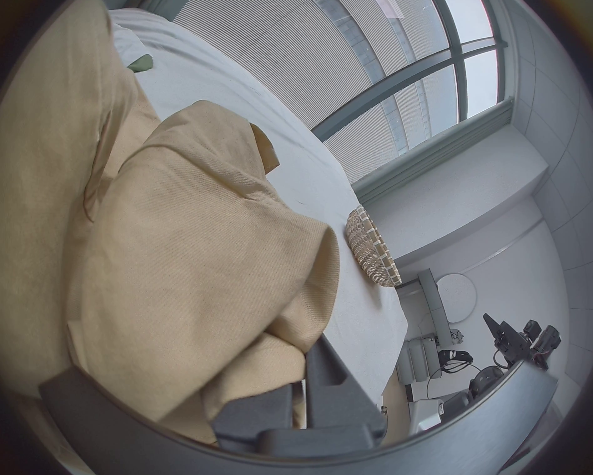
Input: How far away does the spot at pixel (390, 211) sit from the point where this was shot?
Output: 170.8 cm
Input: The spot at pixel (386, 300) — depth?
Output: 54.0 cm
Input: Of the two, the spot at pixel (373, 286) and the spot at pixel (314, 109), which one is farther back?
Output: The spot at pixel (314, 109)
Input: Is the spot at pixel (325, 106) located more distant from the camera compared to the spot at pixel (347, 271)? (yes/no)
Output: Yes
